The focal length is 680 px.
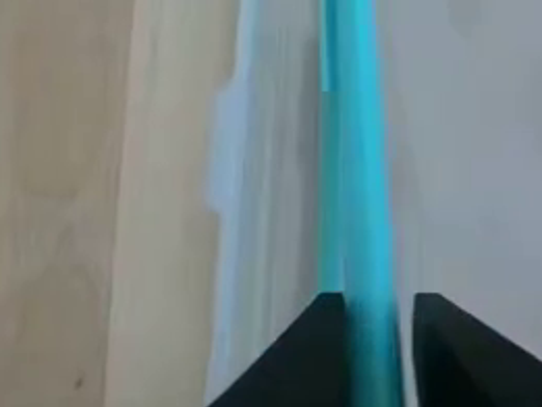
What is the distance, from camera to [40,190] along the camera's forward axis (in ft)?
0.51

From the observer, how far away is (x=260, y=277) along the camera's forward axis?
0.15 m

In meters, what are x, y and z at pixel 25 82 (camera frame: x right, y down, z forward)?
(-0.058, -0.029, 0.163)

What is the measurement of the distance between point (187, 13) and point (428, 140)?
7.0 centimetres

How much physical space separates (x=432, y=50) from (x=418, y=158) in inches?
1.30

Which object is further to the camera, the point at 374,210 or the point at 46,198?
the point at 46,198

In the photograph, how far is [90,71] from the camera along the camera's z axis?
0.17m

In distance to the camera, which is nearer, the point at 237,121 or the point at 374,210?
the point at 374,210

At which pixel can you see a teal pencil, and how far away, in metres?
(351, 181), 0.113 metres

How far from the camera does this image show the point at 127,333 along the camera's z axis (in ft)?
0.48

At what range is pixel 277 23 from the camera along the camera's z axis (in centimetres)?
17.7

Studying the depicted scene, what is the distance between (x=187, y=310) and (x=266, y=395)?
8.3 centimetres

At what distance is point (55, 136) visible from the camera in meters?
0.16

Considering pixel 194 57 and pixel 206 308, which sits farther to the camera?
pixel 194 57

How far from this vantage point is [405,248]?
15.9cm

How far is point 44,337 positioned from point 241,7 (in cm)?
9.6

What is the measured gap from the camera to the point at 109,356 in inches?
5.72

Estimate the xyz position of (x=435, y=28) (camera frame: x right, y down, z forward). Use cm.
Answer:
(4.5, -4.8, 18.3)
